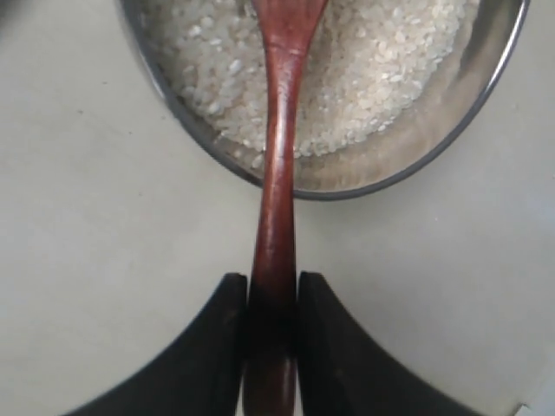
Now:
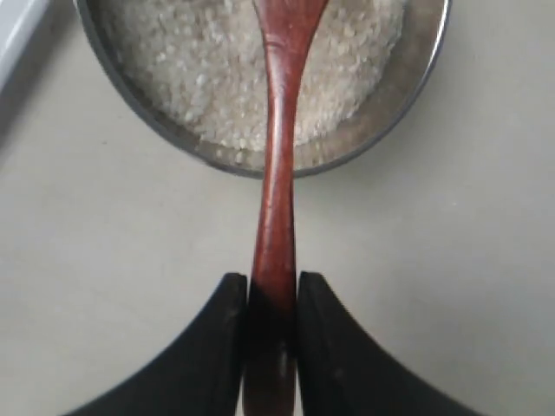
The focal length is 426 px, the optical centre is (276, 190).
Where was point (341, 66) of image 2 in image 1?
[385, 73]
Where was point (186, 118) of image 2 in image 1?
[211, 109]
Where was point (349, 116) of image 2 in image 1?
[381, 129]
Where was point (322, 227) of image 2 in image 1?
[310, 234]
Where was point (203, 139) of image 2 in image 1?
[223, 135]
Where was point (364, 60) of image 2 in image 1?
[410, 70]
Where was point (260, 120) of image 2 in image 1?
hidden
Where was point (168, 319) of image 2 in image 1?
[131, 322]
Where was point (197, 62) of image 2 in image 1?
[234, 44]
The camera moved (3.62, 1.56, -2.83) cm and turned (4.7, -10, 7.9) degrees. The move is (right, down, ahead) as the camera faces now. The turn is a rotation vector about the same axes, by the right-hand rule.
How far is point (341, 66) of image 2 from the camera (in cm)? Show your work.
In image 1: (385, 73)
Lens distortion: small
Corrected for the turn = (385, 73) rotated by (-4.7, 10, -7.9) degrees = (449, 85)
Parallax in x = 449 - 341 = 108 px
Pixels from centre = 449 - 276 = 173 px
Depth = (focal length · move right - pixels from centre · move ahead) / parallax = (426 · 3.62 - 173 · (-2.83)) / 108 = (1542.12 - (-489.59)) / 108 = 2031.71 / 108 = 18.8 cm
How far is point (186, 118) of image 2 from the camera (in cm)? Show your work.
In image 1: (211, 109)
Lens distortion: small
Corrected for the turn = (211, 109) rotated by (-4.7, 10, -7.9) degrees = (278, 150)
Parallax in x = 278 - 186 = 92 px
Pixels from centre = 278 - 276 = 2 px
Depth = (focal length · move right - pixels from centre · move ahead) / parallax = (426 · 3.62 - 2 · (-2.83)) / 92 = (1542.12 - (-5.66)) / 92 = 1547.78 / 92 = 16.8 cm
